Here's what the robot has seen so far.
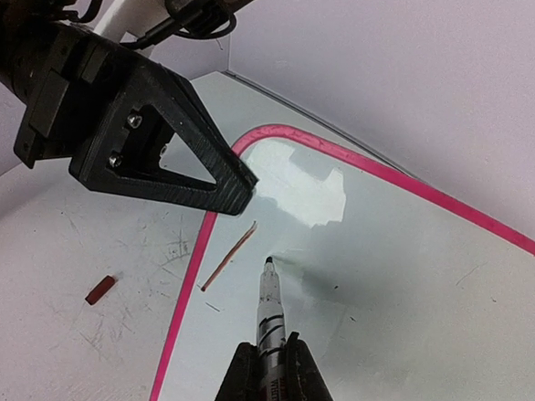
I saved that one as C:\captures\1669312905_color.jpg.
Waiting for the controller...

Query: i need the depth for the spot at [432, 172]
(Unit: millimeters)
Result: About 532 millimeters.
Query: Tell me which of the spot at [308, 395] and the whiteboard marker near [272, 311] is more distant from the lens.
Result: The whiteboard marker near [272, 311].
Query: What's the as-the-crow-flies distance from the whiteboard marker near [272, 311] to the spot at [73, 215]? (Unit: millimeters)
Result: About 402 millimeters.
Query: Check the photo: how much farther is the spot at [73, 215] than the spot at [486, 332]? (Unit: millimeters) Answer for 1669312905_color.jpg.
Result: About 274 millimeters.
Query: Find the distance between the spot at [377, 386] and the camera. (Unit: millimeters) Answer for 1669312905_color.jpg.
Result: About 140 millimeters.
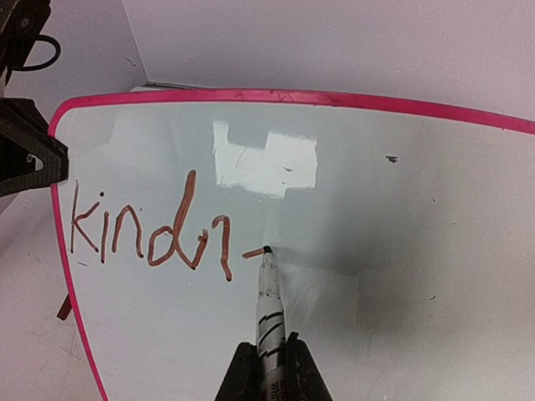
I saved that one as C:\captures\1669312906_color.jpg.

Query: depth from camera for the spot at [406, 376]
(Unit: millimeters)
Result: About 143 millimeters.
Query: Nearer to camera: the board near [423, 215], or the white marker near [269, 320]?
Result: The white marker.
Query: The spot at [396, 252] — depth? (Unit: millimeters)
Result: About 129 millimeters.
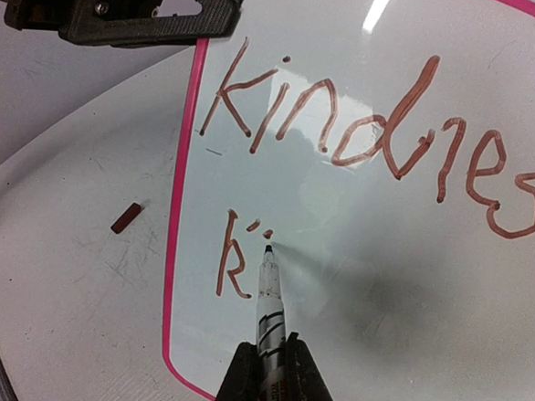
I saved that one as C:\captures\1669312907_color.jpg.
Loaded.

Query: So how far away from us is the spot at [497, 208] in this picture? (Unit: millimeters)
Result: About 102 millimeters.
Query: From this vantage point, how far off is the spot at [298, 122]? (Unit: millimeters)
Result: About 126 millimeters.
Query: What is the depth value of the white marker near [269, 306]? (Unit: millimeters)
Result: About 104 millimeters.
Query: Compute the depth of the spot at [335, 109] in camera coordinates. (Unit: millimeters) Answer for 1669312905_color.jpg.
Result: About 624 millimeters.
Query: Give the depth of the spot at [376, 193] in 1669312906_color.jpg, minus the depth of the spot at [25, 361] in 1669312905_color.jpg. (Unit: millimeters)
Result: -123 millimeters.
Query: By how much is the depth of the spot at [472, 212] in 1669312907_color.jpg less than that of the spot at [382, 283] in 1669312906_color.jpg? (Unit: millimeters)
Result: 27 millimeters.
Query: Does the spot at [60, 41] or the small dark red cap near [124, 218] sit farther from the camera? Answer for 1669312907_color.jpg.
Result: The spot at [60, 41].
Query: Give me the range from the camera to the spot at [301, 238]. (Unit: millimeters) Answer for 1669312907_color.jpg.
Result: About 139 millimeters.
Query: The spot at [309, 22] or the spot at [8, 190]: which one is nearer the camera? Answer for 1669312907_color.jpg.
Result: The spot at [309, 22].
